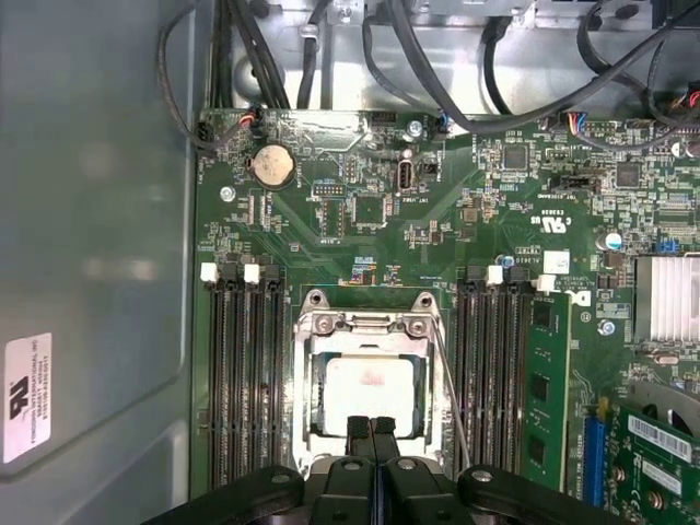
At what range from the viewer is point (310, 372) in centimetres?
21.5

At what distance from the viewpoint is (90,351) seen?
0.455 ft

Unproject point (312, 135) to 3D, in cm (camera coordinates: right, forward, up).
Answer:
(-1.8, 22.1, 6.7)

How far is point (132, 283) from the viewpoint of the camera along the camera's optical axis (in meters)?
0.165

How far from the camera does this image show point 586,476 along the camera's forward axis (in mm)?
218

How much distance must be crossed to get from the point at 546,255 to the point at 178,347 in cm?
18.9

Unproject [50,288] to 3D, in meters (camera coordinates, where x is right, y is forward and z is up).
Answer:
(-0.082, 0.119, -0.006)

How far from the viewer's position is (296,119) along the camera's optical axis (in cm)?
22.1

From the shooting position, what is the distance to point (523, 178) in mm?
220

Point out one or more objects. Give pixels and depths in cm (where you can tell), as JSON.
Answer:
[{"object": "thin wire locking lever", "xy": [450, 382]}, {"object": "cpu cover", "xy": [371, 325], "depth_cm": 21.5}]

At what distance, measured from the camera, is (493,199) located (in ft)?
0.723

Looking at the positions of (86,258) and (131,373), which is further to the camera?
(131,373)

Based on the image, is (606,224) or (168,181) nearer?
(168,181)

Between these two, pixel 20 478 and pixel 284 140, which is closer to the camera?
pixel 20 478

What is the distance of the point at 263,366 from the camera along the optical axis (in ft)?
0.719

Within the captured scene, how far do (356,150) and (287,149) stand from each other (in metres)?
0.035

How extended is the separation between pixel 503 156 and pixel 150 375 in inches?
7.71

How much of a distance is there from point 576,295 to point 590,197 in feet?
0.167
